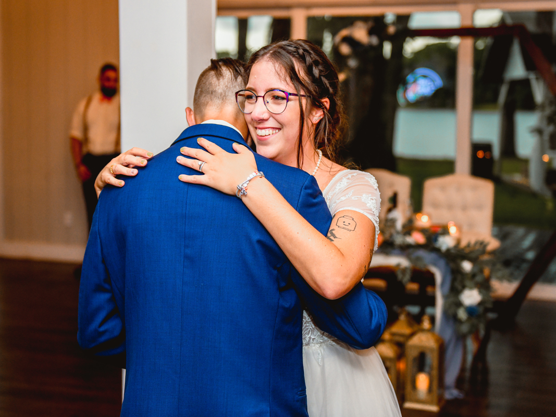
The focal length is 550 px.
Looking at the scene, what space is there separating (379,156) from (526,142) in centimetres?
155

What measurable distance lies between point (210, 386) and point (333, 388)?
595 millimetres

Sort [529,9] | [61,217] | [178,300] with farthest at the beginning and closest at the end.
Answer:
[61,217], [529,9], [178,300]

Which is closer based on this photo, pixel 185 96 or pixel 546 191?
pixel 185 96

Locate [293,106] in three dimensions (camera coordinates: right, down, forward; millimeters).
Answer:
(40, -260, 1407)

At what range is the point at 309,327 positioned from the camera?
163 cm

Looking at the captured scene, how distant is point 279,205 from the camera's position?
111cm

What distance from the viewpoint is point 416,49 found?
6.18 metres

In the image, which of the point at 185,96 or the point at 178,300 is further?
the point at 185,96

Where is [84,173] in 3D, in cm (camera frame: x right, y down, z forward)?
(-208, -37, 595)

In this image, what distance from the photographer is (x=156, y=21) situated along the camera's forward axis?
1.76 meters

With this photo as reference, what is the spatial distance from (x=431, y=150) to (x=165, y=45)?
4.93 m

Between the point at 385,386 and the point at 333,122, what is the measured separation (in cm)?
82

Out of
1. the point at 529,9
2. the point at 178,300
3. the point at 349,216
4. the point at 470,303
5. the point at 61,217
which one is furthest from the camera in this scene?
the point at 61,217

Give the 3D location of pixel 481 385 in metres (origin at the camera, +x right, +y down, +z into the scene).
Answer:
(1.32, 1.14, 3.59)

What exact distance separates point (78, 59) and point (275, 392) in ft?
20.8

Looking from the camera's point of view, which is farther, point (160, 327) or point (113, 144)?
point (113, 144)

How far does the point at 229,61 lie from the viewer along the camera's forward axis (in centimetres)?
139

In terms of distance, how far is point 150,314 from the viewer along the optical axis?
1151mm

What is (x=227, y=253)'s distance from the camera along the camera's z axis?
3.66ft

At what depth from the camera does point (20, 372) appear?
3.58 m

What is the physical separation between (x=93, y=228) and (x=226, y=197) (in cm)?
33

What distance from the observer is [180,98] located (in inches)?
69.7
